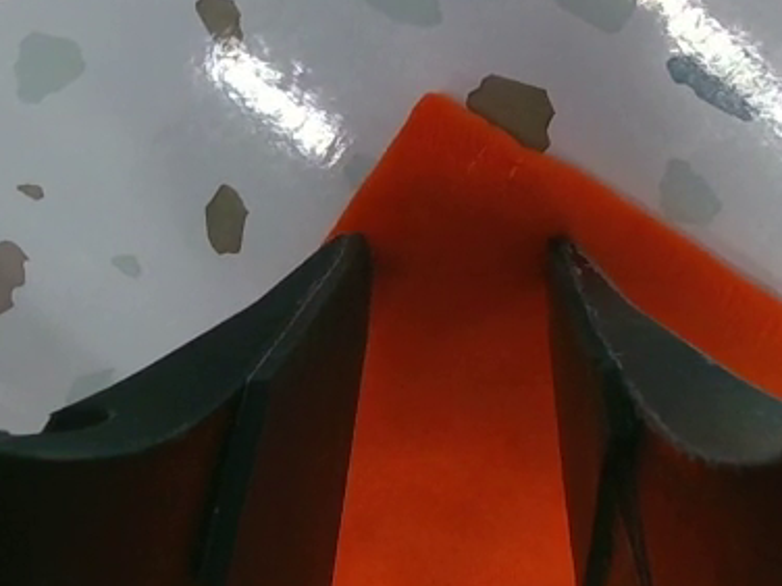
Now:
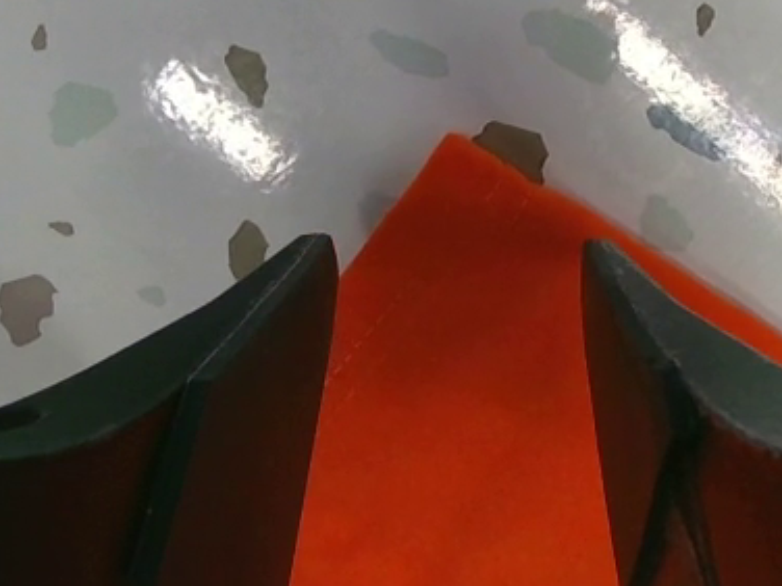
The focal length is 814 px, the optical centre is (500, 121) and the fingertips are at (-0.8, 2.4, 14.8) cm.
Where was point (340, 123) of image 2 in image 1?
[322, 78]
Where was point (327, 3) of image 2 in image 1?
out of view
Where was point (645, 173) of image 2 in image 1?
[666, 135]
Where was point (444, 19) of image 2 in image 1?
out of view
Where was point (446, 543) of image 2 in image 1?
[439, 546]
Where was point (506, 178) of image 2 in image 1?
[493, 143]
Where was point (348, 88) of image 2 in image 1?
[330, 38]
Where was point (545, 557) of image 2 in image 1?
[548, 565]
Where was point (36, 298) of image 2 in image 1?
[7, 265]
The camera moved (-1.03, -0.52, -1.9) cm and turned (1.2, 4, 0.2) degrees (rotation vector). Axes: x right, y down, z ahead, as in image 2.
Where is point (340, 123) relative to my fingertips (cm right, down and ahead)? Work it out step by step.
In image 1: (322, 78)
Lens distortion: small
Corrected for the turn = (322, 78) rotated by (-1.2, -4, -0.2) degrees = (261, 95)
Parallax in x = 261 − 340 = -79 px
Pixels from centre = 261 − 500 = -239 px
Depth = (focal length × move right − pixels from centre × move ahead) / parallax = (814 × (-1.03) − (-239) × (-1.9)) / (-79) = (-838.42 − 454.1) / (-79) = -1292.52 / (-79) = 16.4 cm
Right of the camera = (x − centre x) × depth / focal length = (340 − 500) × 16.4 / 814 = -3.2 cm
Down from the camera = (y − centre y) × depth / focal length = (123 − 121) × 16.4 / 814 = 0.0 cm
Offset = (right, down, depth) − fingertips = (-3.2, 0.0, 16.4) − (-0.8, 2.4, 14.8) = (-2.4, -2.4, 1.6) cm
Between the fingers? no
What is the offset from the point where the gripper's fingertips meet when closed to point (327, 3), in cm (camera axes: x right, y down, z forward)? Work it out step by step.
In image 1: out of view, so can't triangulate
Depth ≈ 16.0 cm
Right of the camera = (x − centre x) × depth / focal length = (327 − 500) × 16.0 / 814 = -3.4 cm
Down from the camera = (y − centre y) × depth / focal length = (3 − 121) × 16.0 / 814 = -2.3 cm
Offset = (right, down, depth) − fingertips = (-3.4, -2.3, 16.0) − (-0.8, 2.4, 14.8) = (-2.6, -4.7, 1.2) cm
Between the fingers? no
